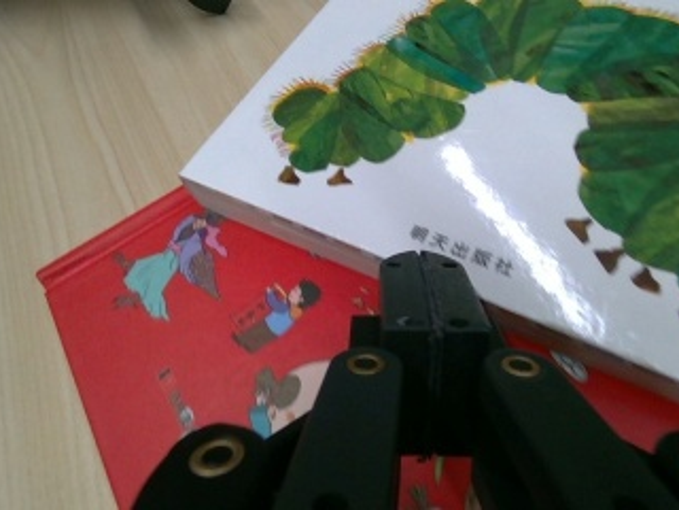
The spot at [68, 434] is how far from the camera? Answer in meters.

0.128

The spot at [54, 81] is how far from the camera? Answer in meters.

0.215

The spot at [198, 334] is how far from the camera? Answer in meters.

0.126

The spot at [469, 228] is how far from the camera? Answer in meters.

0.111

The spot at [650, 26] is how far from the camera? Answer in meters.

0.133

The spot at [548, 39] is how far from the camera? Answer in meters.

0.137

